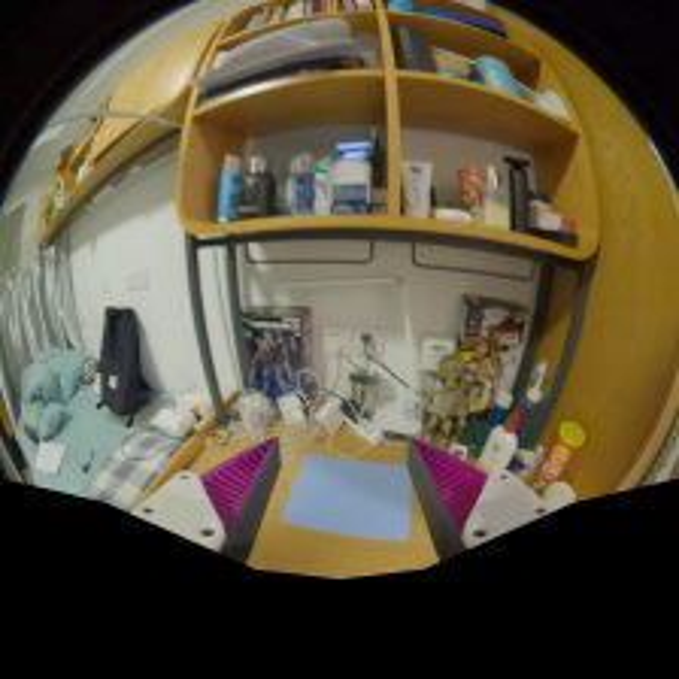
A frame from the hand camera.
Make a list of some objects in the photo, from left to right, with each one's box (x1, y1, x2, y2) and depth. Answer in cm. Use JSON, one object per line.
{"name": "black backpack", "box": [100, 306, 152, 424], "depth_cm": 87.7}
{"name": "wooden shelf", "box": [188, 215, 591, 261], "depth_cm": 40.0}
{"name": "black bottle", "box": [239, 155, 276, 218], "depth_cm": 41.9}
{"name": "blue rectangular mat", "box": [282, 455, 412, 540], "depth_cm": 51.3}
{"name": "white tube", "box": [400, 161, 433, 218], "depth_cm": 38.8}
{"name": "gold robot figurine", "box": [421, 355, 467, 449], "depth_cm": 72.5}
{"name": "white glue bottle", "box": [476, 409, 518, 476], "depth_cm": 46.4}
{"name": "black bottle", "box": [503, 158, 530, 233], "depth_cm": 33.0}

